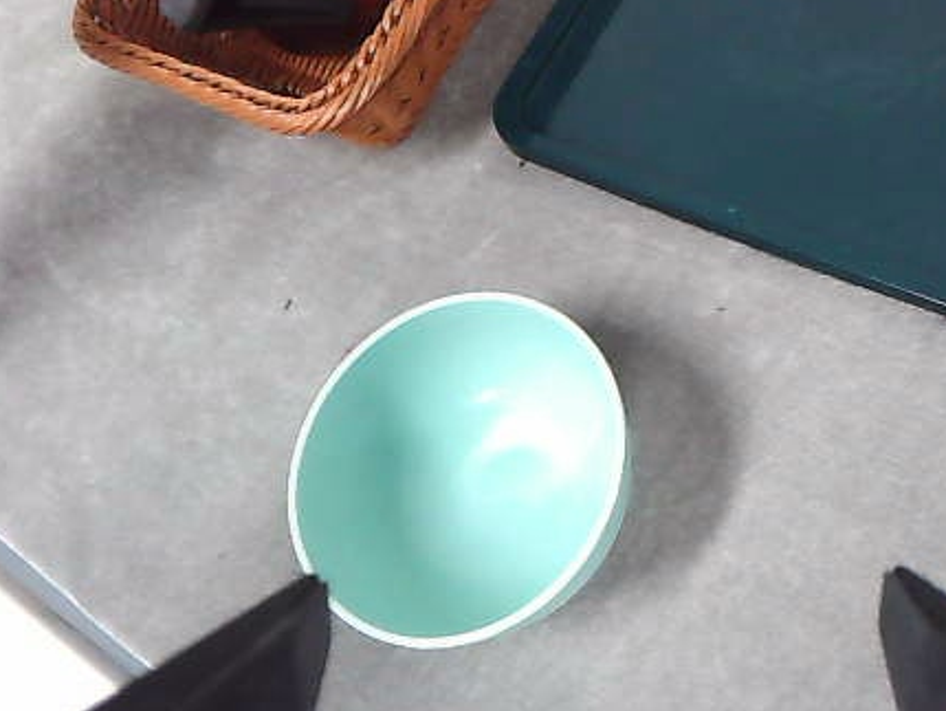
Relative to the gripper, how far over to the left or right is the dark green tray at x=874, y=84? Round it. Right 4in.
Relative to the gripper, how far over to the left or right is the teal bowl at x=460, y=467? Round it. Left 2in.
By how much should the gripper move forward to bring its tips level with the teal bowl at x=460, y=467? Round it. 9in.
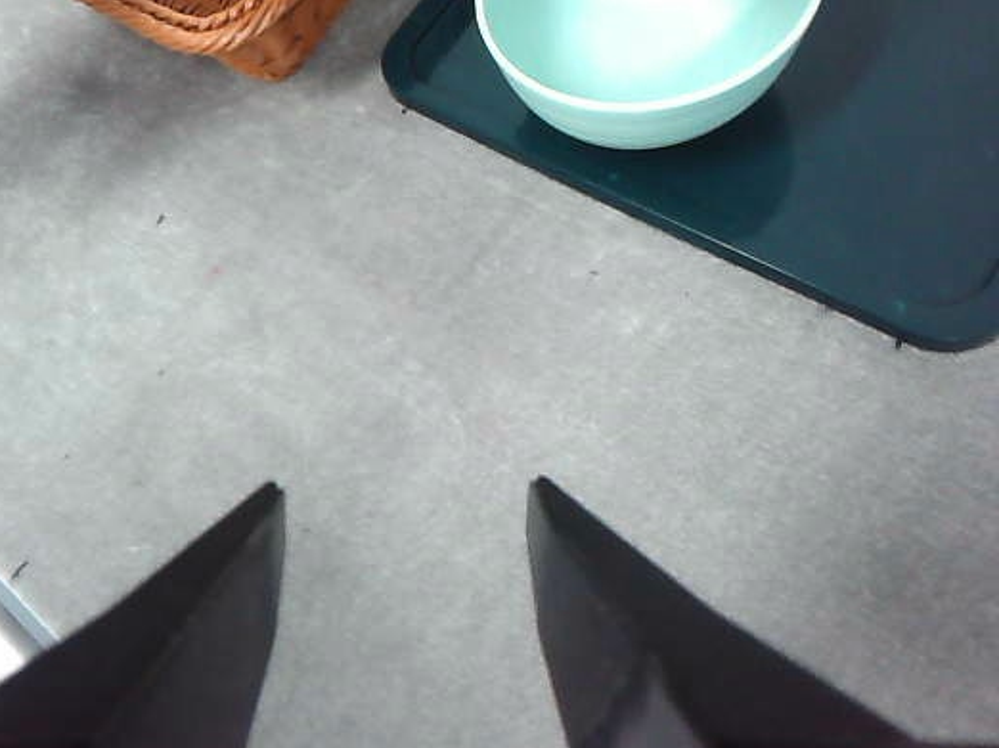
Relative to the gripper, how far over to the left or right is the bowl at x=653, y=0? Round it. Right 4in.
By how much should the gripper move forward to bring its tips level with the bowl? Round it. 11in.
